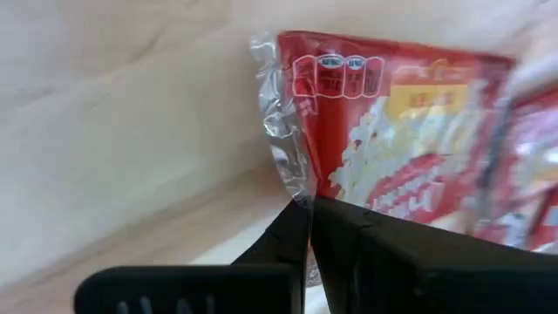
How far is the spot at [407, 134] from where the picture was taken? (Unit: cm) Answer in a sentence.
The spot at [407, 134] sits 14.6 cm from the camera.
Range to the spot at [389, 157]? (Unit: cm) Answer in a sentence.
The range from the camera to the spot at [389, 157] is 14.3 cm.
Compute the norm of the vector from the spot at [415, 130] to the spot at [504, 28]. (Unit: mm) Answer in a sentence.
The segment joining the spot at [415, 130] and the spot at [504, 28] has a length of 114 mm.
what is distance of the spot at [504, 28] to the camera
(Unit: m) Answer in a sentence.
The distance from the camera to the spot at [504, 28] is 0.187 m.
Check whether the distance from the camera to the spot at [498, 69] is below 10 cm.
Nope
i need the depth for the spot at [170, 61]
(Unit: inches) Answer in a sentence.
The spot at [170, 61] lies at roughly 3.8 in from the camera.
